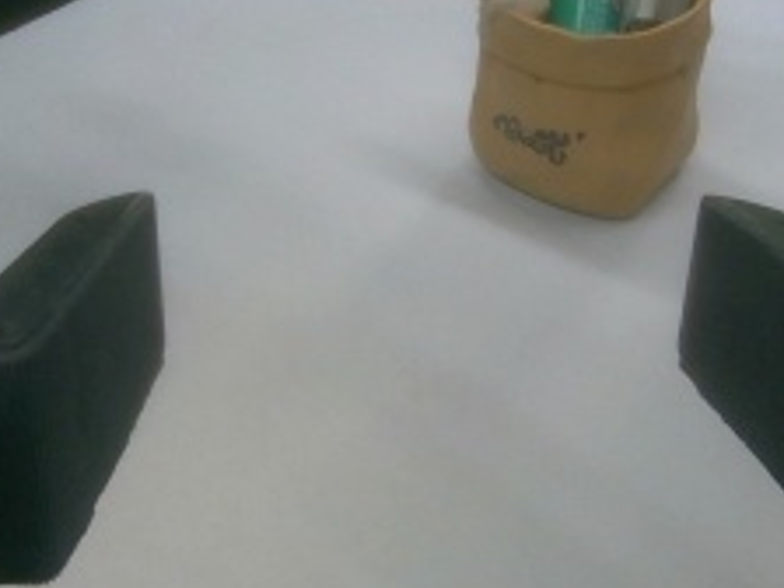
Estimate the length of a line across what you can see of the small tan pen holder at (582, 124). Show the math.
True size ≈ 7.5 cm
Opposite edges: (478, 74), (694, 99)
Apparent size = √((694 - 478)² + (99 - 74)²) = 217 px
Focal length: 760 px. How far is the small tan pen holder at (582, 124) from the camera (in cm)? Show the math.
Depth = focal length × true size / apparent size = 760 × 7.5 / 217 = 26.3 cm
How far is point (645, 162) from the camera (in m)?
0.267
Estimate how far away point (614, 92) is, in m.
0.249
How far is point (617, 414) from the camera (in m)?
0.220
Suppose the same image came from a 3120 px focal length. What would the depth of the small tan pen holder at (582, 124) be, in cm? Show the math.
Depth = focal length × true size / apparent size = 3120 × 7.5 / 217 = 107.8 cm
